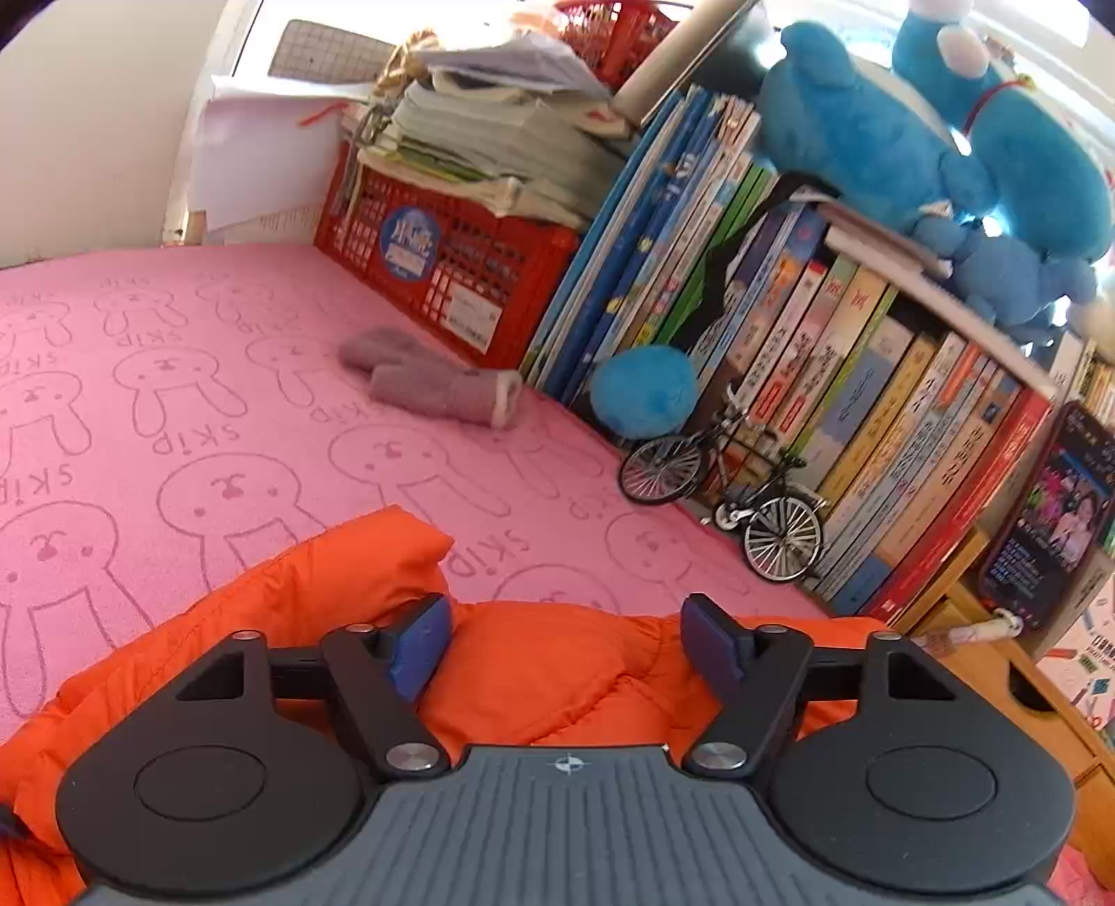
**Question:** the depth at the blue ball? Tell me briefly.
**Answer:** 35.2cm.

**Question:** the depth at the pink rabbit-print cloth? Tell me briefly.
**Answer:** 22.7cm.

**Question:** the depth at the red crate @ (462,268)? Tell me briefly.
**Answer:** 43.3cm.

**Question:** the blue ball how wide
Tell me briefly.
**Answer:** I'd estimate 7.7cm.

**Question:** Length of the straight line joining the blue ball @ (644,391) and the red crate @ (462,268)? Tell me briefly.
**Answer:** Approximately 21.1cm.

